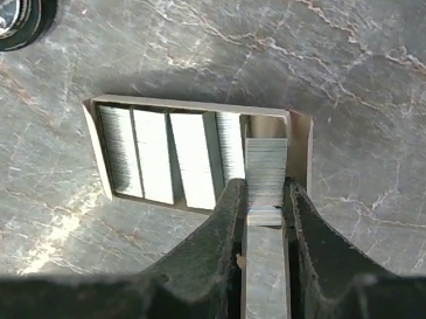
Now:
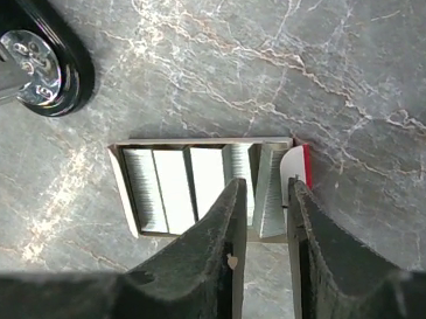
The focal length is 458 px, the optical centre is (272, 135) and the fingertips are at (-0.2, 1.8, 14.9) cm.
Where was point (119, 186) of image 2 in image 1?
[90, 137]
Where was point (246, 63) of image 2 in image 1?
out of view
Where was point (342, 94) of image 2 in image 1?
[346, 29]
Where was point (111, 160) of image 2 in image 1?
[80, 108]
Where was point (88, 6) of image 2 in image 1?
out of view
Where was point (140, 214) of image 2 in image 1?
[114, 175]
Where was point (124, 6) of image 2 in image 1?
out of view
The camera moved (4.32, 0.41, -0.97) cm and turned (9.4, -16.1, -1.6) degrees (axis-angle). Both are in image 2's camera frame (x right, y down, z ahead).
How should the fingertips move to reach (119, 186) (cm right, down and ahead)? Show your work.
Same point in image 1: (90, 137)
Lens distortion: small
Corrected for the turn = (90, 137) rotated by (-9.4, 16.1, 1.6) degrees = (225, 208)
Shift in x = 225 - 119 = 106 px
Pixels from centre = 225 - 272 = -47 px
Depth = (focal length · move right - pixels from centre · move ahead) / shift = (458 · 4.32 - (-47) · (-0.97)) / 106 = (1978.56 - 45.59) / 106 = 1932.97 / 106 = 18.2 cm
Right of the camera = (x - centre x) · depth / focal length = (119 - 272) · 18.2 / 458 = -6.1 cm
Down from the camera = (y - centre y) · depth / focal length = (186 - 135) · 18.2 / 458 = 2.0 cm
From the fingertips = (right, down, depth) - fingertips = (-6.1, 2.0, 18.2) - (-0.2, 1.8, 14.9) = (-5.9, 0.2, 3.3) cm
Between the fingers? no
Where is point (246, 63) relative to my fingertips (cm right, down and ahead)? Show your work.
Same point in image 1: out of view, so can't triangulate
Estimated depth ≈ 15.5 cm
Right of the camera = (x - centre x) · depth / focal length = (246 - 272) · 15.5 / 458 = -0.9 cm
Down from the camera = (y - centre y) · depth / focal length = (63 - 135) · 15.5 / 458 = -2.4 cm
From the fingertips = (right, down, depth) - fingertips = (-0.9, -2.4, 15.5) - (-0.2, 1.8, 14.9) = (-0.7, -4.2, 0.6) cm
Between the fingers? no
